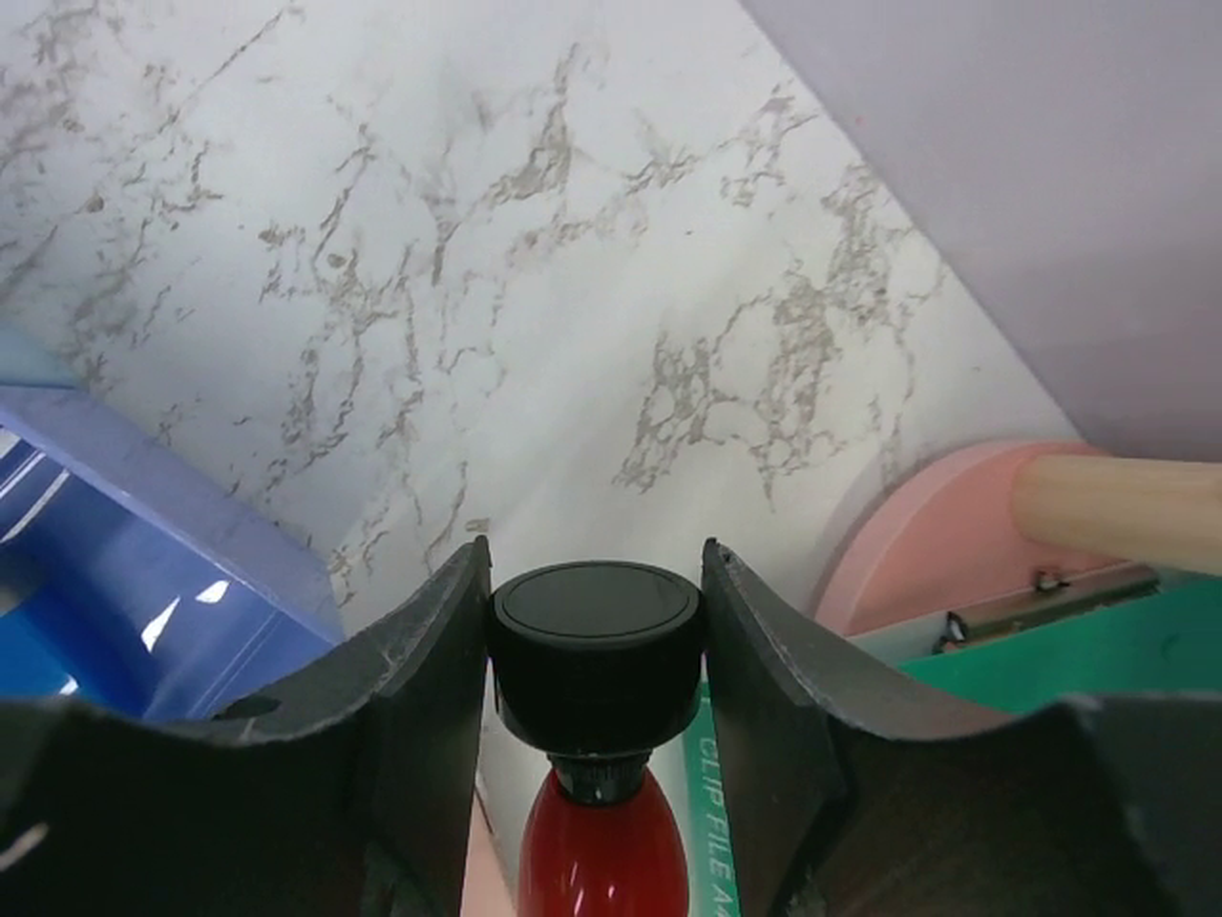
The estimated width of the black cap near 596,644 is 4 centimeters.
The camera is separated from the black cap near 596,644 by 12 centimeters.
